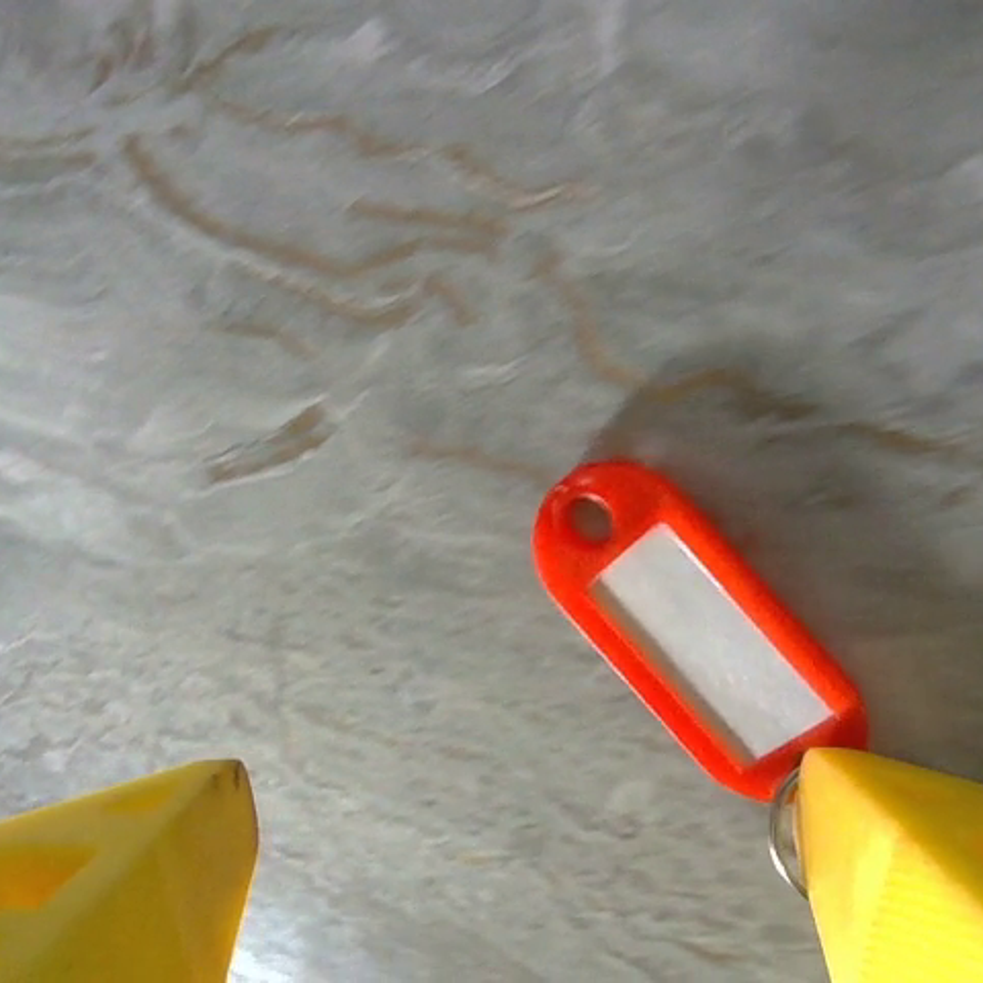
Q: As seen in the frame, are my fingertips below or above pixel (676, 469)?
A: below
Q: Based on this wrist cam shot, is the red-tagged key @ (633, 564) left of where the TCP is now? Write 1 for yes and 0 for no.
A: 0
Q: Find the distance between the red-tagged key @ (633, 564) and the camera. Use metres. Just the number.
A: 0.099
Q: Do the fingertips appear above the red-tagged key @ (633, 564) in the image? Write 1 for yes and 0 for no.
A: 0
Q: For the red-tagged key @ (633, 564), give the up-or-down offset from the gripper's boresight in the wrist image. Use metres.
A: up by 0.021
